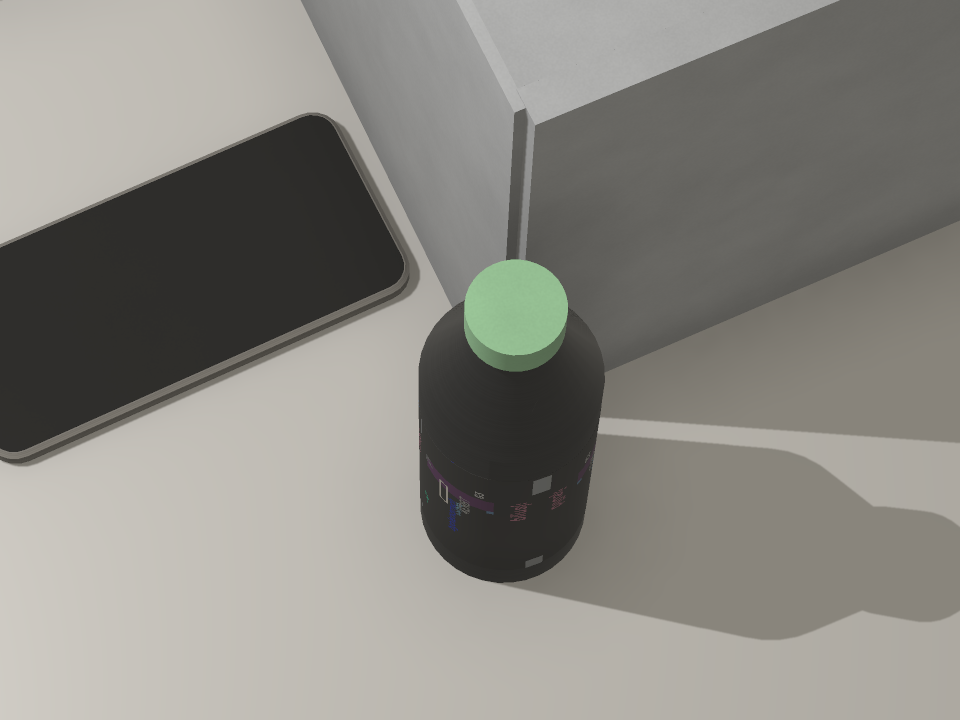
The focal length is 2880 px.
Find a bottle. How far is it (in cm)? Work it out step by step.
Location: (508, 425)
Endpoints: (419, 421), (598, 421)
Size in pixels = 598 − 419 = 179 px
Physical size ≈ 5.6 cm
Distance = focal length × physical size ÷ size in pixels = 2880 × 5.6 ÷ 179 = 90.1 cm
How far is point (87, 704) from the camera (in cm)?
97.1
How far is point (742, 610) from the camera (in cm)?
98.6
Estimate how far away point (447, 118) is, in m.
0.895
